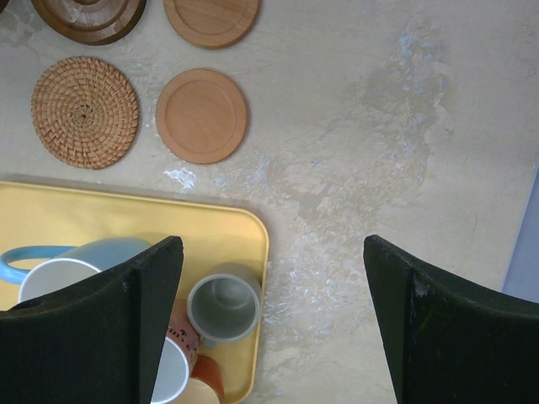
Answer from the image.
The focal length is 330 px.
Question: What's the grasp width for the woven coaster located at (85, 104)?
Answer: 108 millimeters

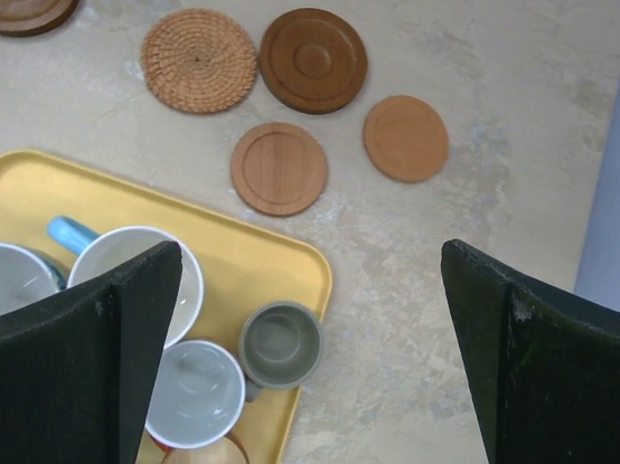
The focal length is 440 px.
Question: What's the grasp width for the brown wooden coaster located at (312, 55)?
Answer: 108 millimeters

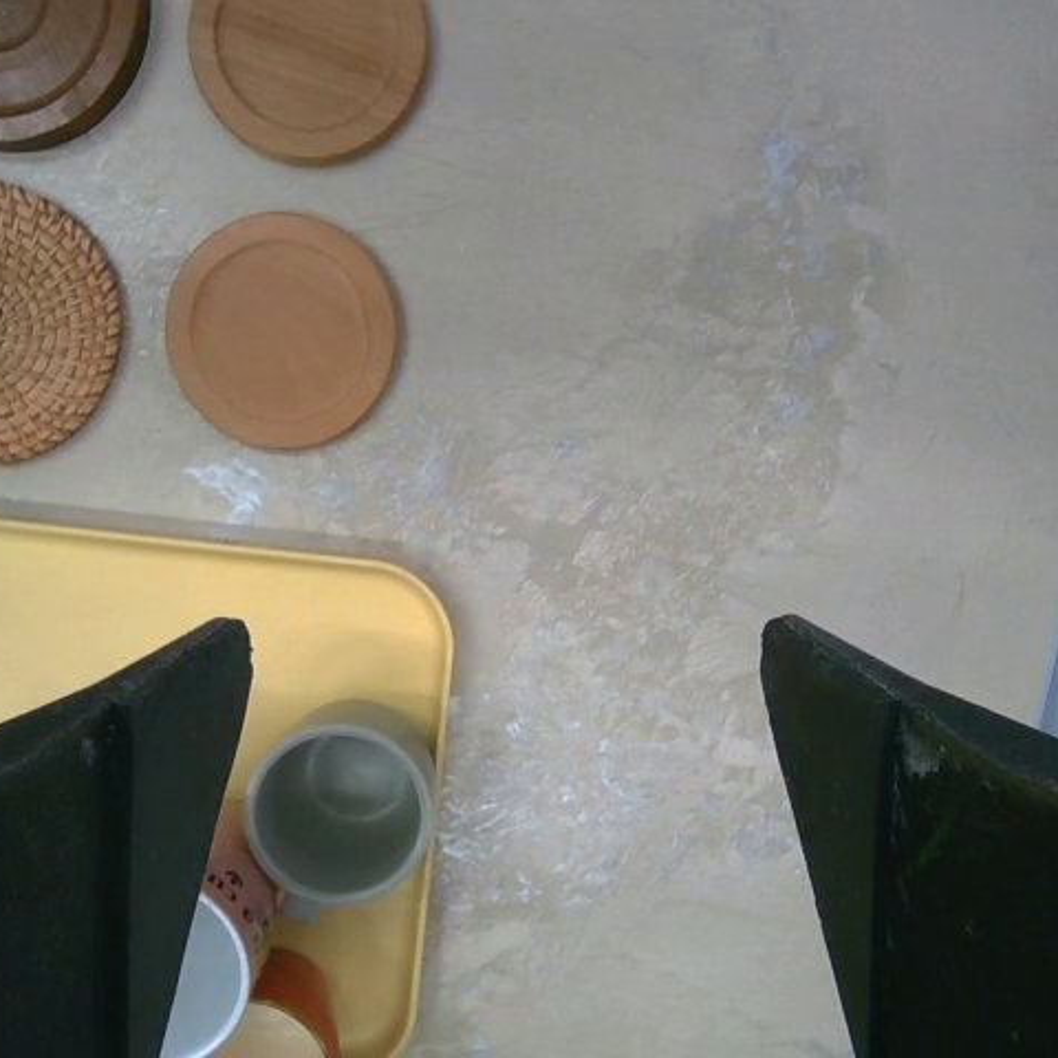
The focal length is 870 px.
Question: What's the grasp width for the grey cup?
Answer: 69 millimeters

